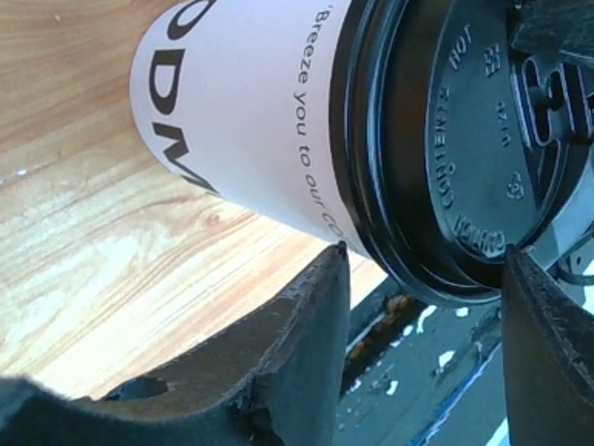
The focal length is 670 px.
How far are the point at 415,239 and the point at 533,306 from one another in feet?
0.106

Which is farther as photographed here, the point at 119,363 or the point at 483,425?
the point at 483,425

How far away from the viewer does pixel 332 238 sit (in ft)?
0.501

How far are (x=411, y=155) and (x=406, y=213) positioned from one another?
0.039 feet

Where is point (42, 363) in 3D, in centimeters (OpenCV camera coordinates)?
(-7.1, 4.0, 21.0)

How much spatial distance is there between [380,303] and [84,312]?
0.141 m

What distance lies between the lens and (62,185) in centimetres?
20.3

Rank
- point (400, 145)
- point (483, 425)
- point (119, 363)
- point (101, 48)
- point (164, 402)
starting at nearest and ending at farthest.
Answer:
point (164, 402), point (400, 145), point (101, 48), point (119, 363), point (483, 425)

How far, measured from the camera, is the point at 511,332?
0.383 feet

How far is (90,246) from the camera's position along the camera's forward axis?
0.697 feet

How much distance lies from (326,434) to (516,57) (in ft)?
0.282

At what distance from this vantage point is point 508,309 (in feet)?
0.395

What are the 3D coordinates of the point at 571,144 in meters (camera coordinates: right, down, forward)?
(0.068, -0.019, 0.156)

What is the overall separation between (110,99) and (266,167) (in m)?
0.075

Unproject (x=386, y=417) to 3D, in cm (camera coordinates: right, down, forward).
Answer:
(4.4, 9.5, 32.8)

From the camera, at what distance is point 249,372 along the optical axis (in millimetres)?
83

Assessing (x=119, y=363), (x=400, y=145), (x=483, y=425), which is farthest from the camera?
(x=483, y=425)

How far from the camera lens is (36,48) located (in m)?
0.192

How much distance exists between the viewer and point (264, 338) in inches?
3.77

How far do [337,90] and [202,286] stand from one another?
0.131 metres

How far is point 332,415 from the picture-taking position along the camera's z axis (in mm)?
120

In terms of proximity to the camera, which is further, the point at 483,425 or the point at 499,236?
the point at 483,425

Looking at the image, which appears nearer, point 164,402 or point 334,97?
point 164,402
